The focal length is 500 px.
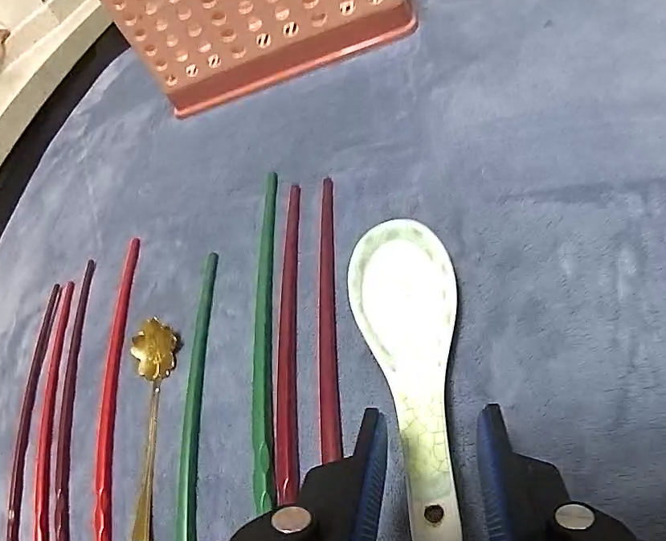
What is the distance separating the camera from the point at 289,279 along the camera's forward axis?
212mm

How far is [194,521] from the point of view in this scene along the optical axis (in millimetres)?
169

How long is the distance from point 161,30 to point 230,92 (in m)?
0.068

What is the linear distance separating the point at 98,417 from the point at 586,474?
0.216 meters

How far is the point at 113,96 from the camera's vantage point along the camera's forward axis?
1.495ft

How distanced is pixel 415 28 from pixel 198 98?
15.8 centimetres

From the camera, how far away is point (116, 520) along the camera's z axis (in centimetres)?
18.5

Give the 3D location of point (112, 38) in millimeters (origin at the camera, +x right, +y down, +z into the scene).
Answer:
(-362, -359, 667)

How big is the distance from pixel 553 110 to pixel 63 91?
0.625m

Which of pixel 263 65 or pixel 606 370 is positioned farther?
pixel 263 65

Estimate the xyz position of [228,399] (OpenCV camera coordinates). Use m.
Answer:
(-0.043, 0.051, 0.194)

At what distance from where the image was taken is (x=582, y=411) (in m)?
0.135

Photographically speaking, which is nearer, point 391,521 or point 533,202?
point 391,521

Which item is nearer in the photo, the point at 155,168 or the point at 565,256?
the point at 565,256

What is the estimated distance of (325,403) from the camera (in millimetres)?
172

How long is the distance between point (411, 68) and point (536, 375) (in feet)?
0.645

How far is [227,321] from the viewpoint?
216 millimetres

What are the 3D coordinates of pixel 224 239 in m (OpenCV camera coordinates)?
(-0.055, -0.016, 0.248)

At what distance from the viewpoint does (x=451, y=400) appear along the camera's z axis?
15.6 centimetres

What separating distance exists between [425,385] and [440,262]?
1.79 inches

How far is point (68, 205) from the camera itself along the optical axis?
36.2 cm

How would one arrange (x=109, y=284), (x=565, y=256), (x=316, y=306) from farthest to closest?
(x=109, y=284) > (x=316, y=306) > (x=565, y=256)

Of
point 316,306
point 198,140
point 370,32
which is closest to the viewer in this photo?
point 316,306
